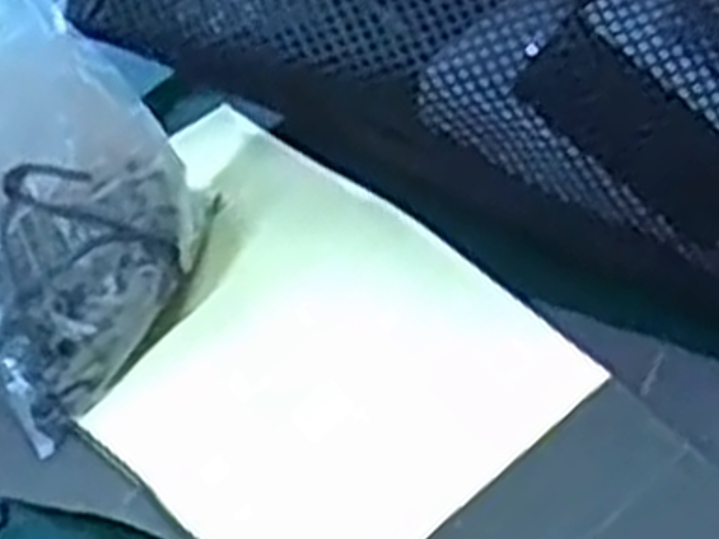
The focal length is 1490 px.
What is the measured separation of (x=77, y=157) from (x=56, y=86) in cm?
2.1

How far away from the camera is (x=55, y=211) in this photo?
1.375 ft

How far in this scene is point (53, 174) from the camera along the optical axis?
16.29 inches

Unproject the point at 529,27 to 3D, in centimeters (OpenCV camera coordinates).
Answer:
(4.9, -6.9, 42.4)

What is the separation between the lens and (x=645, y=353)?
436 millimetres

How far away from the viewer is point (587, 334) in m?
0.44

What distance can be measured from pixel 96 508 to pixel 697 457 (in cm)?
16.8

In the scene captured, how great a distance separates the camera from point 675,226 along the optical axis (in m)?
0.44

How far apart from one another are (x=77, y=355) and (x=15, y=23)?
97 mm

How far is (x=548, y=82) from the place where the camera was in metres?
0.43

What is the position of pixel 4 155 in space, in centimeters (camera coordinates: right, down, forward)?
(-10.0, -3.2, 42.1)

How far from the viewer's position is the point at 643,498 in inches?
16.21

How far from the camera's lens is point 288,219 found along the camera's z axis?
19.35 inches

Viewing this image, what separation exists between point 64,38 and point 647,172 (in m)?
0.17

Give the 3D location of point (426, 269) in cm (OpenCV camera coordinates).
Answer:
(2.1, 0.0, 46.7)

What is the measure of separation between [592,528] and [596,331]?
0.06 meters

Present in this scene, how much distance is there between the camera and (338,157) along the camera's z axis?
0.49m
